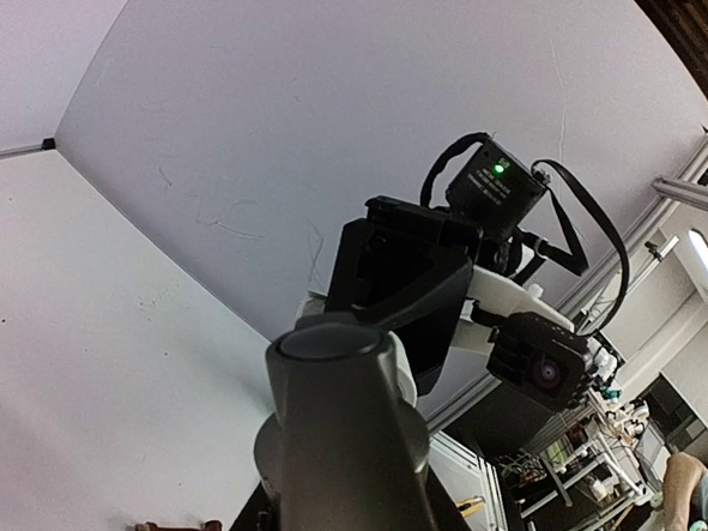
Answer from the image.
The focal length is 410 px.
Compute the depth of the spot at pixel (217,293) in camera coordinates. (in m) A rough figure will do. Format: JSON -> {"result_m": 0.77}
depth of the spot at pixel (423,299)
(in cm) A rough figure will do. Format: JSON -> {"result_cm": 16}
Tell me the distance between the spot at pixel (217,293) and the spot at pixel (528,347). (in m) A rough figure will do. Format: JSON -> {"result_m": 0.68}
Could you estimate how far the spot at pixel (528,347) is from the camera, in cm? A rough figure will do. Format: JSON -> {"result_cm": 19}
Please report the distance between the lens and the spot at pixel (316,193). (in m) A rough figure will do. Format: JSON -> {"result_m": 0.71}
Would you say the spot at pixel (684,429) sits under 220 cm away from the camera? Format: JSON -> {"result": false}
